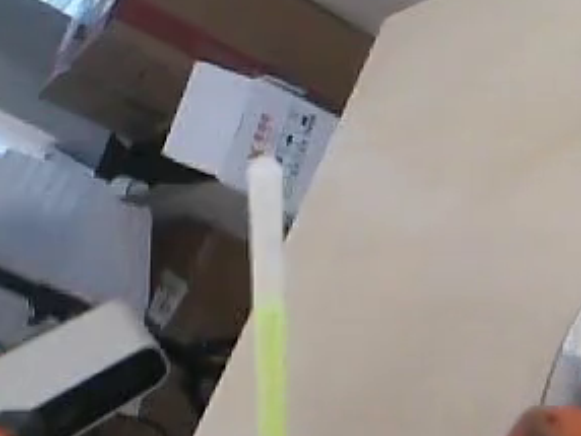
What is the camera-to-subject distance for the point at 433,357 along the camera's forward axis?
685mm

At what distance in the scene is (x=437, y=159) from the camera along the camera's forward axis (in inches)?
32.19

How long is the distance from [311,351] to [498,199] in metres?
0.237

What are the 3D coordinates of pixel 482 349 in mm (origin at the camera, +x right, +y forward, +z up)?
(122, 638, -84)

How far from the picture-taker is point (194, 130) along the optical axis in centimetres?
183.4

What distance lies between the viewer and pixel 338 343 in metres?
0.820

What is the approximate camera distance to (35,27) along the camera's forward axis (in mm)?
3406

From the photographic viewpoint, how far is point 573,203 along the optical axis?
62.5 cm

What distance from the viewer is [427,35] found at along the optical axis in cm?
95.9

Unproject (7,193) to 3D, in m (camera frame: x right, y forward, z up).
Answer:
(-0.547, 1.940, 0.047)

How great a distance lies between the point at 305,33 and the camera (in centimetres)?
256.9

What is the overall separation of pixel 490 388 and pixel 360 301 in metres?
0.223

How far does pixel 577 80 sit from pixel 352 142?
13.36 inches

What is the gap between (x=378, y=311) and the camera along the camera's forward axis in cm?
78.7

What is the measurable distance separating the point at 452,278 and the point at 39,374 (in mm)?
477

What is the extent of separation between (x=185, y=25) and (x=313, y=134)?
2.432 ft

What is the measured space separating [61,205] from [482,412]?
148.1cm

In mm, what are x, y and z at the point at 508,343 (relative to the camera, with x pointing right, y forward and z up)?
(134, 616, -77)
